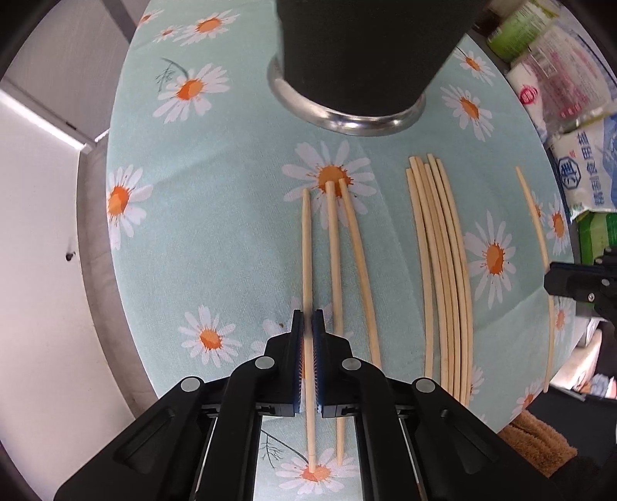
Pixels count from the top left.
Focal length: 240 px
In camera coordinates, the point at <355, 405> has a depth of 7 cm.
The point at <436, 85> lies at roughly 14 cm from the camera.
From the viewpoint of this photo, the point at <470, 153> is 14 cm away.
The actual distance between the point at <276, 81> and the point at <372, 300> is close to 15 cm.
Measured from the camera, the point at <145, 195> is 13 cm away.
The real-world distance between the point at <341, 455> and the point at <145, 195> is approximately 22 cm.
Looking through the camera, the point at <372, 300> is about 13 cm away.
